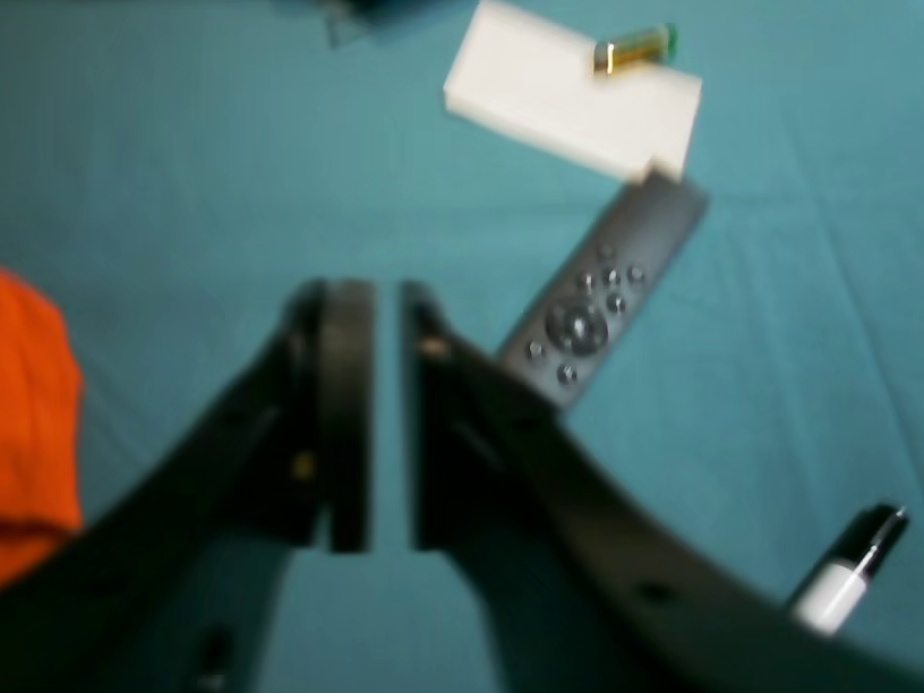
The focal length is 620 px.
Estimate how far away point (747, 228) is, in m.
0.336
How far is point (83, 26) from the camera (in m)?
0.315
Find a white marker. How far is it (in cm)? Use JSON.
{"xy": [828, 597], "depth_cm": 26.6}
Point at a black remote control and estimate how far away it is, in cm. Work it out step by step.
Pixel: (576, 319)
Opposite edges: (571, 256), (640, 306)
Apparent size = √((640 − 571)² + (306 − 256)²) = 85 px
Physical size ≈ 4.1 cm
Distance = focal length × physical size / apparent size = 620 × 4.1 / 85 = 29.9 cm
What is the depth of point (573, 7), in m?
0.367
